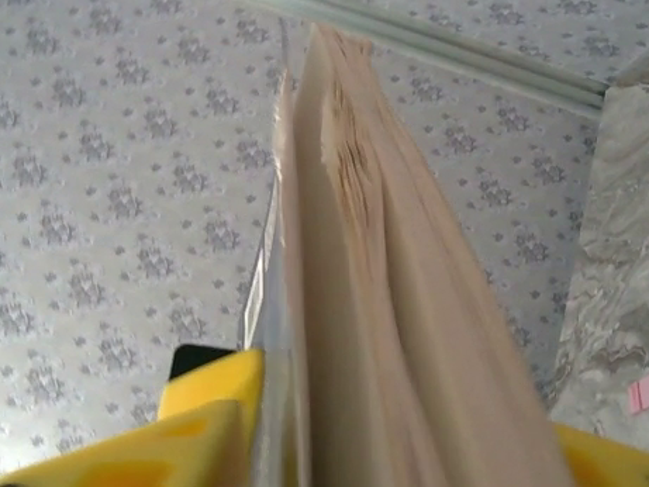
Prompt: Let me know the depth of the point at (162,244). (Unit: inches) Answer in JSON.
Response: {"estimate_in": 27.1}

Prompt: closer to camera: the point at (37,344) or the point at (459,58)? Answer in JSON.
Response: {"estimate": "point at (37,344)"}

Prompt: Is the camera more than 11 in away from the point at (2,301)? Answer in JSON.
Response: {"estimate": true}

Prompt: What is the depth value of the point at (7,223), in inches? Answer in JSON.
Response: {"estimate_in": 26.7}

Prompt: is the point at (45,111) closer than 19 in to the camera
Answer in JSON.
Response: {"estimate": false}

